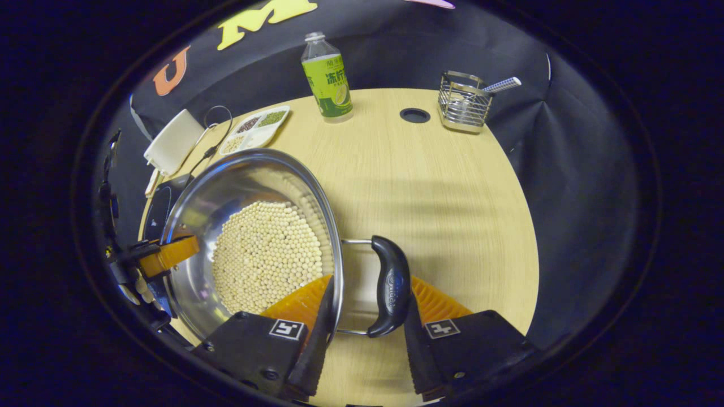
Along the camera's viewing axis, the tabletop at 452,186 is 21.0 centimeters out.
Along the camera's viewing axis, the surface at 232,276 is 17.4 centimeters out.
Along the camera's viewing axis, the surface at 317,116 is 32.3 centimeters out.
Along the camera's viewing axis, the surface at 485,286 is 14.7 centimeters out.
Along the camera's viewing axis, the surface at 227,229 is 20.6 centimeters out.
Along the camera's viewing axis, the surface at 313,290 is 11.2 centimeters out.
